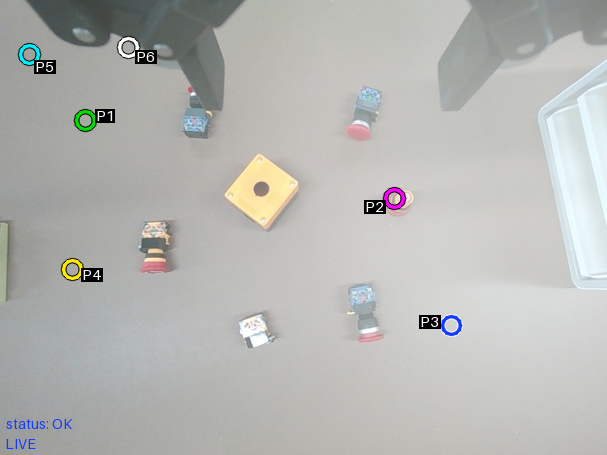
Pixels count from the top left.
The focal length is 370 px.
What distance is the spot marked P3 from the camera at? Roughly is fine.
Depth: 53 cm.
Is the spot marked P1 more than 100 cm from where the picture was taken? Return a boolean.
false
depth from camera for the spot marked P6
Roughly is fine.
61 cm.
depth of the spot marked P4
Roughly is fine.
Maybe 55 cm.
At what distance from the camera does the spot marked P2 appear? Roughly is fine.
54 cm, roughly.
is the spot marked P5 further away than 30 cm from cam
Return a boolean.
true
